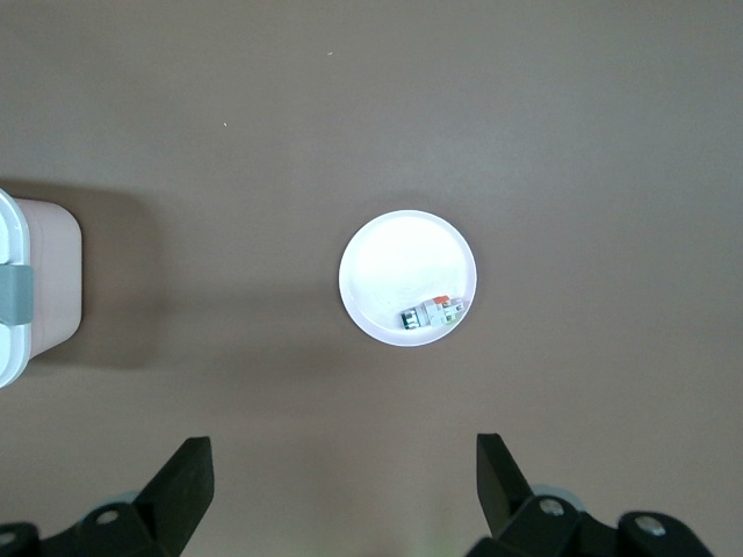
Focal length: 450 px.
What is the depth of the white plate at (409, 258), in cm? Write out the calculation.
True span ≈ 18.3 cm
Opposite edges: (379, 338), (436, 216)
Apparent span = sqrt((436 - 379)^2 + (338 - 216)^2) = 135 px
Depth = focal length * true span / apparent span = 450 * 18.3 / 135 = 61.0 cm
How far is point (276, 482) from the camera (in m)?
0.668
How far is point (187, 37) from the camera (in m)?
0.586
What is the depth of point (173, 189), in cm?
61.3
